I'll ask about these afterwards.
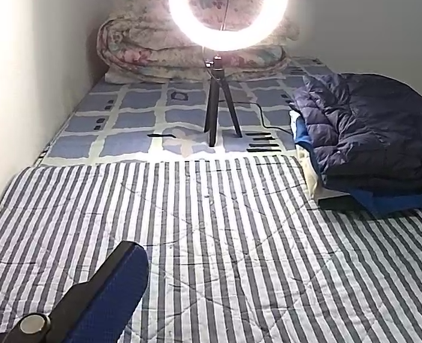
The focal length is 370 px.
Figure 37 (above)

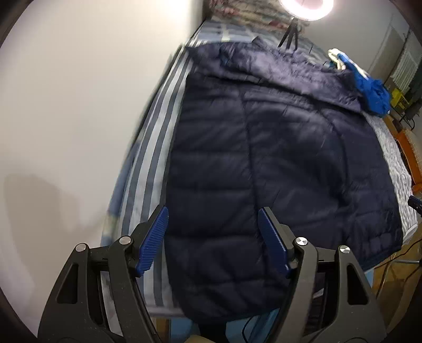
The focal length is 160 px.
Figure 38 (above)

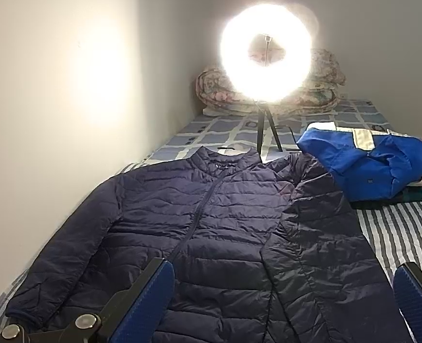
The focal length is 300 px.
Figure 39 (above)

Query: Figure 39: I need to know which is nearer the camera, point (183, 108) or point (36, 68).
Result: point (36, 68)
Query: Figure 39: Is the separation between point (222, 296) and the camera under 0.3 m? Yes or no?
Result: No
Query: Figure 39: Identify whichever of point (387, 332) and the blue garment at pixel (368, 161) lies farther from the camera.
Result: blue garment at pixel (368, 161)
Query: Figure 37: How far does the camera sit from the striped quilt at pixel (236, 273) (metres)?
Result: 0.521
